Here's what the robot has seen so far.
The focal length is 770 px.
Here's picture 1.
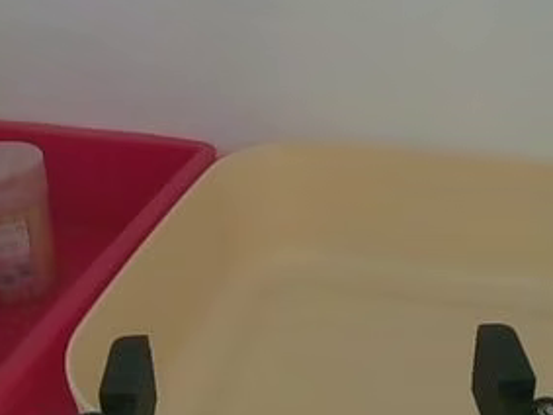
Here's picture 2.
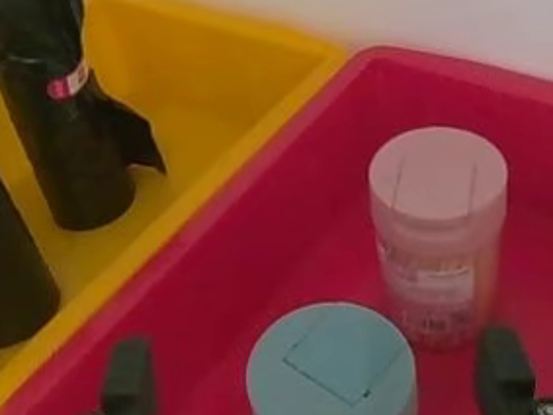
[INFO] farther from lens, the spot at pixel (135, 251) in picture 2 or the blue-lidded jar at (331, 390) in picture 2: spot at pixel (135, 251) in picture 2
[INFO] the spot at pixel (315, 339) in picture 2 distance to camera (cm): 23.0
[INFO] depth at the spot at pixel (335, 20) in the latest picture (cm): 38.5
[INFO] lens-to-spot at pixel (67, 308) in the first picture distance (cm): 31.5
